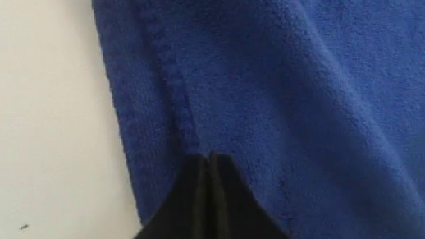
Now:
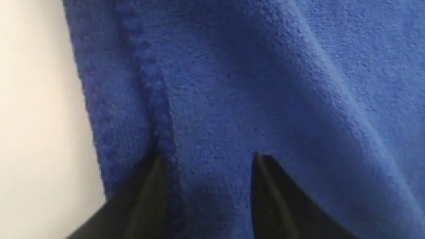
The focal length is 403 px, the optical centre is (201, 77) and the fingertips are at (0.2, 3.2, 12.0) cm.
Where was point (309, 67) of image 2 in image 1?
[316, 66]
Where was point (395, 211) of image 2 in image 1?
[399, 204]
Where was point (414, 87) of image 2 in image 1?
[418, 87]
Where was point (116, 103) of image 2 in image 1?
[140, 99]
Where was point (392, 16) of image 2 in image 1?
[396, 18]
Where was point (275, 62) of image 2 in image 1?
[284, 62]
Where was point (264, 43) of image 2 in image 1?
[274, 44]
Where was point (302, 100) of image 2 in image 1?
[310, 97]
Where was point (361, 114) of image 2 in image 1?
[366, 111]
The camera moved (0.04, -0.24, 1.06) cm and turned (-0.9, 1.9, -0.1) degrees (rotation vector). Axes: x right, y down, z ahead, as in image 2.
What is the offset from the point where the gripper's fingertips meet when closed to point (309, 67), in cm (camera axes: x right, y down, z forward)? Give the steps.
Match in image 1: (316, 66)
Lens distortion: small
With the camera's turn undone = (316, 66) rotated by (0.9, -1.9, 0.1) degrees = (302, 60)
Parallax in x = 302 - 309 = -7 px, too small to triangulate
Depth by eye ~ 11.5 cm
Right of the camera = (x - centre x) * depth / focal length = (309 - 201) * 11.5 / 403 = 3.1 cm
Down from the camera = (y - centre y) * depth / focal length = (67 - 77) * 11.5 / 403 = -0.3 cm
Offset = (right, down, depth) - fingertips = (3.1, -0.3, 11.5) - (0.2, 3.2, 12.0) = (2.9, -3.5, -0.5) cm
Between the fingers? no
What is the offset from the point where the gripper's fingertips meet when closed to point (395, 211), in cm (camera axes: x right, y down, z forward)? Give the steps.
Match in image 1: (399, 204)
Lens distortion: small
With the camera's turn undone = (399, 204) rotated by (0.9, -1.9, 0.1) degrees = (382, 196)
Parallax in y = 196 - 211 = -15 px
Pixels from centre = 196 - 77 = 119 px
Depth = (focal length * move down - pixels from centre * move ahead) / parallax = (403 * (-0.24) - 119 * 1.06) / (-15) = (-96.72 - 126.14) / (-15) = -222.86 / (-15) = 14.9 cm
Right of the camera = (x - centre x) * depth / focal length = (395 - 201) * 14.9 / 403 = 7.2 cm
Down from the camera = (y - centre y) * depth / focal length = (211 - 77) * 14.9 / 403 = 5.0 cm
Offset = (right, down, depth) - fingertips = (7.2, 5.0, 14.9) - (0.2, 3.2, 12.0) = (7.0, 1.8, 2.9) cm
Between the fingers? no
